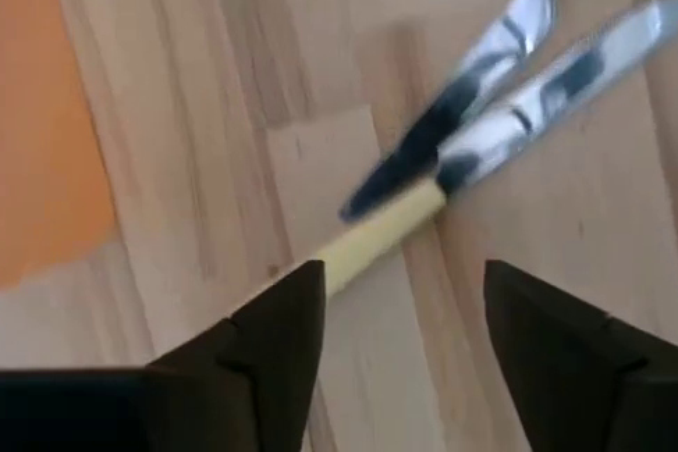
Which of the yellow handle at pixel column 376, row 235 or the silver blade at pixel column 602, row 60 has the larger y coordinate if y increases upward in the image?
The silver blade.
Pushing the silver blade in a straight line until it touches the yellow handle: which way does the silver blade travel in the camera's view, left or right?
Left.
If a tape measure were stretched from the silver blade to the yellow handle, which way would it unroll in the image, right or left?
Left.
